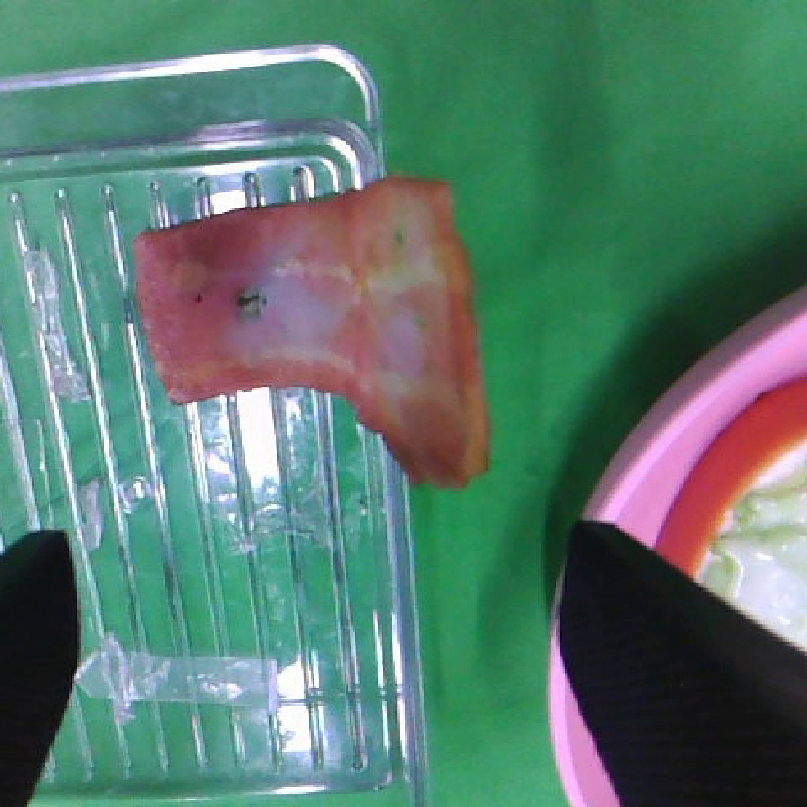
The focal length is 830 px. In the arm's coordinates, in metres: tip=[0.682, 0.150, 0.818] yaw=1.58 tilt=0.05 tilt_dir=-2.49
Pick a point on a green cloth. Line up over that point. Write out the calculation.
Green cloth: at (649, 158)
Spot straight below the gripper: (319, 390)
Offset right in the image ≈ 0.072 m
Offset up in the image ≈ 0.055 m
Image right, in the arm's axes = (cos(yaw), sin(yaw)) = (cos(1.58), sin(1.58)) = (-0.009, 1.000)
Image up, in the arm's axes = (-sin(yaw), cos(yaw)) = (-1.000, -0.009)
Move = offset right × image right + offset up × image up = 0.072 × (-0.009, 1.000) + 0.055 × (-1.000, -0.009) = (-0.056, 0.072) m
Goal = tip + move = (0.682, 0.150) + (-0.056, 0.072) = (0.626, 0.222) m
Distance to move = √((-0.056)² + 0.072²) = 0.091 m
Lined up to begin with (within 0.02 m)? 0.091 ≥ 0.02, so no
